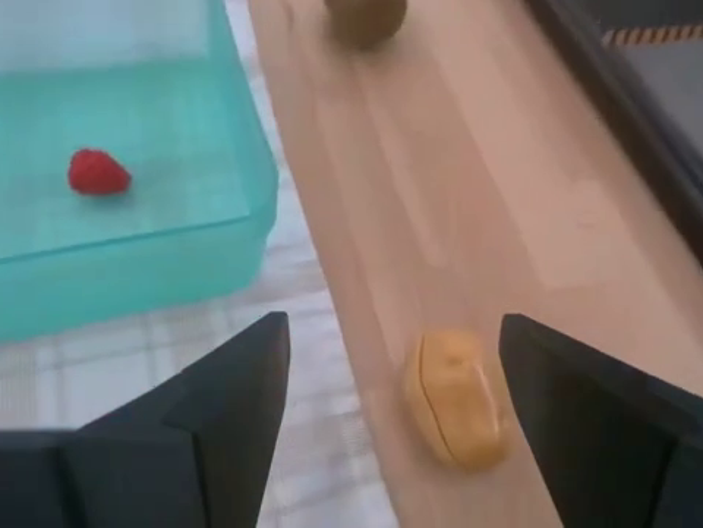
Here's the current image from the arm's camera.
The spot at pixel <277, 332> or the spot at pixel <176, 297>, farther from camera? The spot at pixel <176, 297> is farther.
Depth of the spot at pixel <21, 79> from the viewer (centimetres)? A rough figure will do. It's roughly 27 cm from the lens.
Tell me the distance between the camera and the spot at pixel <59, 365>. In centimetres, please. A rough figure will do. I'd estimate 19 cm.
Let me know the depth of the spot at pixel <507, 270>. In centimetres, please. A rough figure will do. Close to 26 cm.
how far is the spot at pixel <59, 365> from the spot at pixel <507, 270> in real life
In centimetres, please. A rough figure will do. My estimate is 22 cm.
